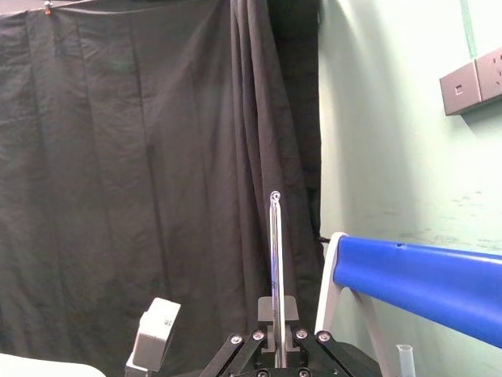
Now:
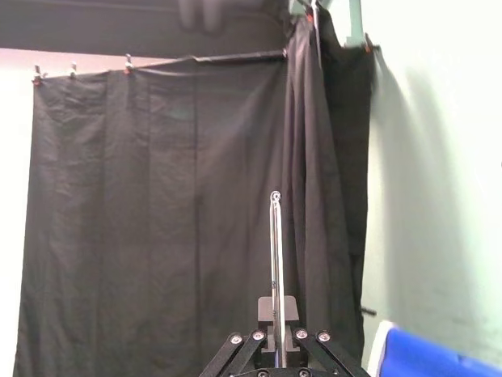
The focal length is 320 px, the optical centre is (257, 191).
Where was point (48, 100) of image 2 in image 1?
out of view
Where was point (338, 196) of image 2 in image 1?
[290, 130]
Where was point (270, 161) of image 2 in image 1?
[221, 103]
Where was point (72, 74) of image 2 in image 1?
out of view
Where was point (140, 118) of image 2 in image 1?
[73, 66]
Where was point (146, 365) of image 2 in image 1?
[119, 317]
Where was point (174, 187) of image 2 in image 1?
[122, 138]
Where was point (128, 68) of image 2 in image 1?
[48, 7]
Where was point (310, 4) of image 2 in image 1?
out of view
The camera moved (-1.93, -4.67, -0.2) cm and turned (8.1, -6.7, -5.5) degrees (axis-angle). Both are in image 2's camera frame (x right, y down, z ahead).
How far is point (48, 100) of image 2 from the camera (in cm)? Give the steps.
Same point in image 1: out of view, so can't triangulate
Depth ≈ 134.1 cm
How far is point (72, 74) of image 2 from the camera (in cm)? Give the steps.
Same point in image 1: out of view, so can't triangulate
Depth ≈ 137.1 cm
